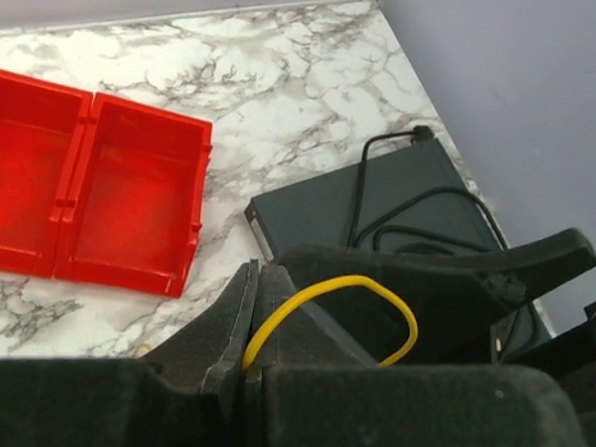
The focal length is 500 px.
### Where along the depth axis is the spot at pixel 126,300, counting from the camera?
50.4 centimetres

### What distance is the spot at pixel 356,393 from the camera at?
3.3 centimetres

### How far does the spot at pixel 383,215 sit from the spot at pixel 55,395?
58.0 centimetres

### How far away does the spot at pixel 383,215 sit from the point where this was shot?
60.0 centimetres

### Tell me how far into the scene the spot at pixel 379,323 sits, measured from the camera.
21.6 centimetres

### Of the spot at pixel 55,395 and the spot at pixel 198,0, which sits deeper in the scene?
the spot at pixel 198,0

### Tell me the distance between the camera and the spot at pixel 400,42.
83.4 centimetres

